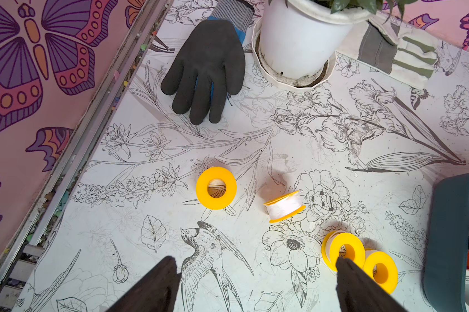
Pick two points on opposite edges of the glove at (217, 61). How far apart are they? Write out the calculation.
Real span: about 11.2 cm
Edge pixels: (185, 41), (243, 78)
Span in the image = sqrt((243 - 185)^2 + (78 - 41)^2) = 69 px
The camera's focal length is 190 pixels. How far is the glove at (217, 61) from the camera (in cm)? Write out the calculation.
Depth = focal length * real span / span in the image = 190 * 11.2 / 69 = 30.8 cm
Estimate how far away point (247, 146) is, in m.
0.32
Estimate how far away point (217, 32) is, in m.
0.33
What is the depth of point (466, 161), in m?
0.39
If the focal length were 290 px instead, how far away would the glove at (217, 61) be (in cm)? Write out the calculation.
Depth = focal length * real span / span in the image = 290 * 11.2 / 69 = 47.1 cm
